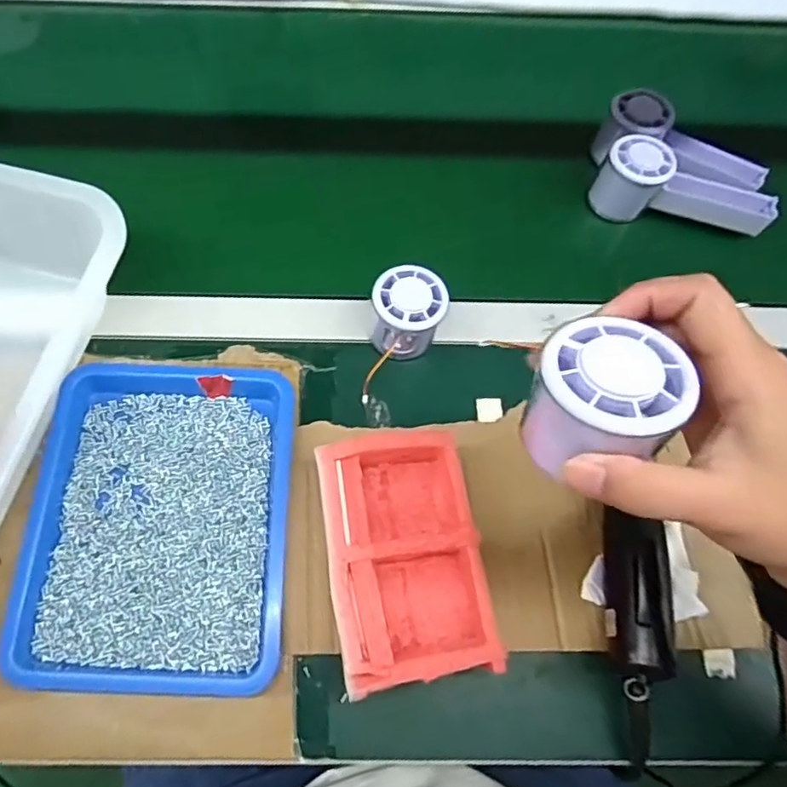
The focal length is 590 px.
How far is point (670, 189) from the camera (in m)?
0.52
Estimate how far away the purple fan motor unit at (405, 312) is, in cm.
47.4
